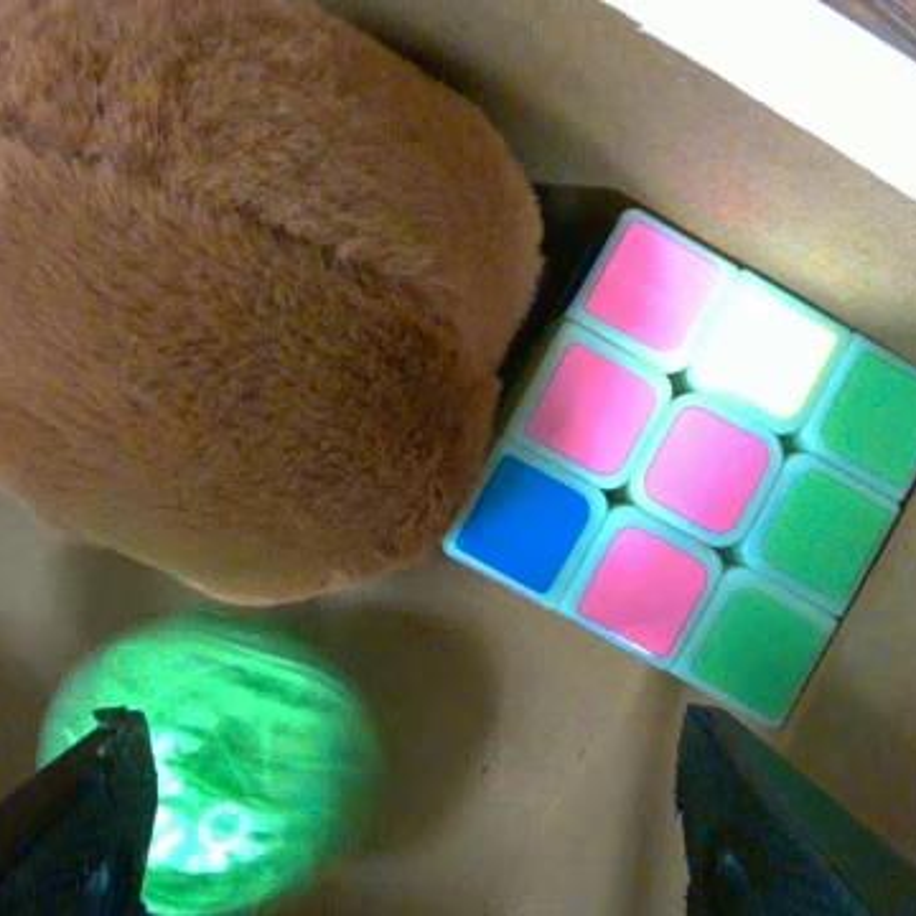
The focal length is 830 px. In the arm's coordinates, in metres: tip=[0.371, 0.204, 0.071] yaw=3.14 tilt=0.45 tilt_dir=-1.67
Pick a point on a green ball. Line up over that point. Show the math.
Green ball: pixel (212, 774)
Where the gripper would land: (379, 638)
Gap right in the image ≈ -0.031 m
Gap up in the image ≈ -0.024 m
Image right, in the arm's axes = (cos(yaw), sin(yaw)) = (cos(3.14), sin(3.14)) = (-1.000, 0.002)
Image up, in the arm's axes = (-sin(yaw), cos(yaw)) = (-0.002, -1.000)
Move = gap right * image right + gap up * image up = -0.031 * (-1.000, 0.002) + (-0.024) * (-0.002, -1.000) = (0.031, 0.024) m
Target = tip + move = (0.371, 0.204) + (0.031, 0.024) = (0.402, 0.228) m
Distance to move = sqrt(0.031^2 + 0.024^2) = 0.039 m
Lined up before moving (within 0.02 m)? 0.039 >= 0.02, so no
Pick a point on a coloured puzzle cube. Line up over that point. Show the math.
Coloured puzzle cube: pixel (708, 433)
Where the gripper would land: (379, 638)
Gap right in the image ≈ 0.041 m
Gap up in the image ≈ 0.038 m
Image right, in the arm's axes = (cos(yaw), sin(yaw)) = (cos(3.14), sin(3.14)) = (-1.000, 0.002)
Image up, in the arm's axes = (-sin(yaw), cos(yaw)) = (-0.002, -1.000)
Move = gap right * image right + gap up * image up = 0.041 * (-1.000, 0.002) + 0.038 * (-0.002, -1.000) = (-0.041, -0.038) m
Target = tip + move = (0.371, 0.204) + (-0.041, -0.038) = (0.330, 0.166) m
Distance to move = sqrt((-0.041)^2 + (-0.038)^2) = 0.056 m
Lined up before moving (within 0.02 m)? 0.056 >= 0.02, so no
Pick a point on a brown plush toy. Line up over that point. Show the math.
Brown plush toy: pixel (151, 283)
Where the gripper would land: (379, 638)
Gap right in the image ≈ -0.023 m
Gap up in the image ≈ 0.050 m
Image right, in the arm's axes = (cos(yaw), sin(yaw)) = (cos(3.14), sin(3.14)) = (-1.000, 0.002)
Image up, in the arm's axes = (-sin(yaw), cos(yaw)) = (-0.002, -1.000)
Move = gap right * image right + gap up * image up = -0.023 * (-1.000, 0.002) + 0.050 * (-0.002, -1.000) = (0.023, -0.050) m
Target = tip + move = (0.371, 0.204) + (0.023, -0.050) = (0.394, 0.154) m
Distance to move = sqrt(0.023^2 + (-0.050)^2) = 0.055 m
Lined up before moving (within 0.02 m)? 0.055 >= 0.02, so no
